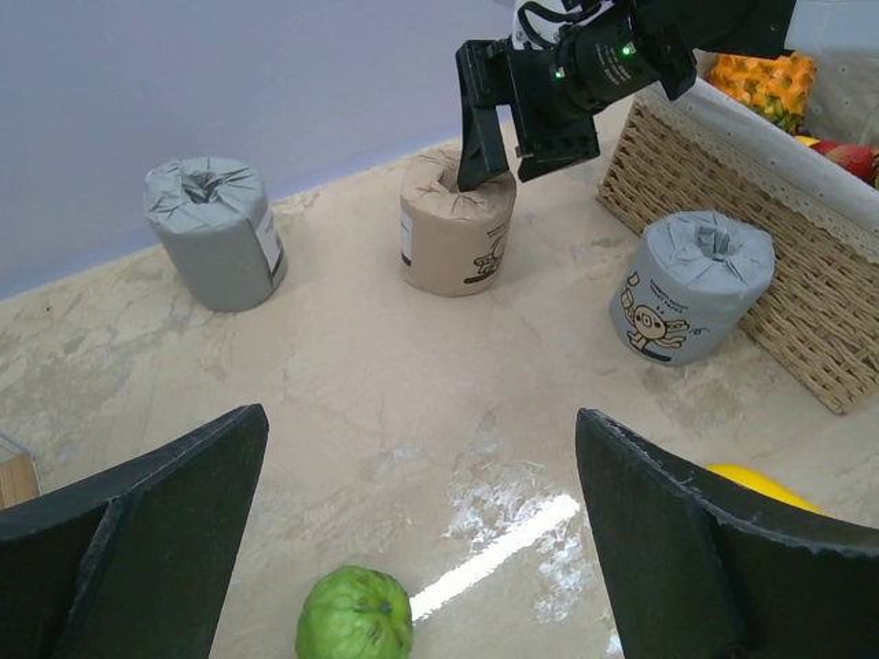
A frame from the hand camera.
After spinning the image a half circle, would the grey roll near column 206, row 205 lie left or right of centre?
right

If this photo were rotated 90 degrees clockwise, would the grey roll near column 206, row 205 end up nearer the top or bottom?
top

